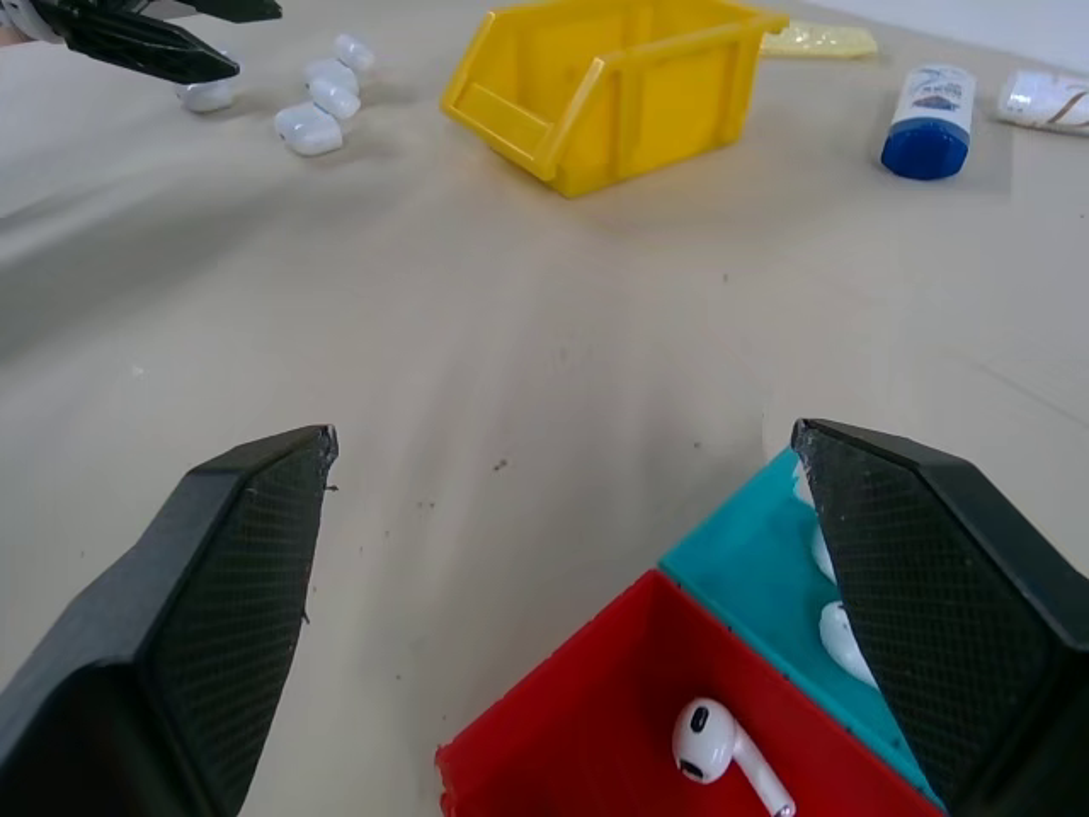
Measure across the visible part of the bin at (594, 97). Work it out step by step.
Actual span ~ 18.9 cm
Opposite edges: (444, 97), (749, 97)
Span in the image = 749 - 444 = 305 px
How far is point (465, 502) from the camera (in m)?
0.24
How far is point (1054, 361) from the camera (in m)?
0.29
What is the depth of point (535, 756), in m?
0.17
